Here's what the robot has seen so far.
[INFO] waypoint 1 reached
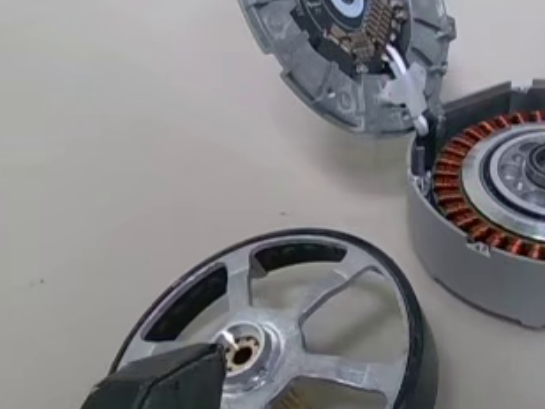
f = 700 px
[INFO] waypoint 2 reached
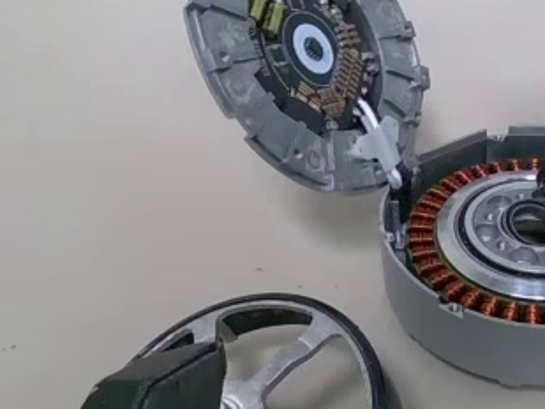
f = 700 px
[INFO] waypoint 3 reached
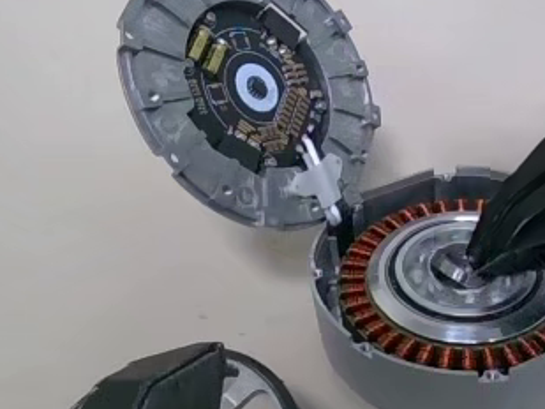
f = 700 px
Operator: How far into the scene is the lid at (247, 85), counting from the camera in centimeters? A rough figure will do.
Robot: 22 centimetres
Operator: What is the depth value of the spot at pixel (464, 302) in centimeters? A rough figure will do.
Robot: 19 centimetres
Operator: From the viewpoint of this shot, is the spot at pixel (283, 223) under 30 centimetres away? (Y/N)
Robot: Y
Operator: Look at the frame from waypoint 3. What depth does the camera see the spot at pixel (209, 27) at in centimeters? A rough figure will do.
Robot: 21 centimetres
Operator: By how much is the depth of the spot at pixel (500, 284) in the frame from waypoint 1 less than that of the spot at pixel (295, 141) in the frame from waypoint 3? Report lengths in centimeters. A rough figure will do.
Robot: 5 centimetres
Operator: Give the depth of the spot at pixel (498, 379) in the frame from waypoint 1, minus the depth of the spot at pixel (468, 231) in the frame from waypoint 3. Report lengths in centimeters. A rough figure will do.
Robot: -4 centimetres
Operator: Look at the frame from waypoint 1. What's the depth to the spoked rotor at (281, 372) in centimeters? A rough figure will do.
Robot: 15 centimetres
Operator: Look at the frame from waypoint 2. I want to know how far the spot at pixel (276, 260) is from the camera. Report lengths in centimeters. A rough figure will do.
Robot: 23 centimetres
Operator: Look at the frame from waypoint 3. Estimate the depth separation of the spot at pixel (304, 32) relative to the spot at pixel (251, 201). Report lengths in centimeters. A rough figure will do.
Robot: 3 centimetres
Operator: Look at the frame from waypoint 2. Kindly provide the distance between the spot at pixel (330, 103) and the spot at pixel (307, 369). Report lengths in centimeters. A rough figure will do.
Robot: 8 centimetres
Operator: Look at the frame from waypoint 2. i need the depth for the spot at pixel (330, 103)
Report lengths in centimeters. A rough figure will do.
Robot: 21 centimetres
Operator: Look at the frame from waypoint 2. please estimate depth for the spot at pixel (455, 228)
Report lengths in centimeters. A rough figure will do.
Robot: 20 centimetres
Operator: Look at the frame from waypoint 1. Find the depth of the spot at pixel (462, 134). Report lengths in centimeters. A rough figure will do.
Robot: 22 centimetres
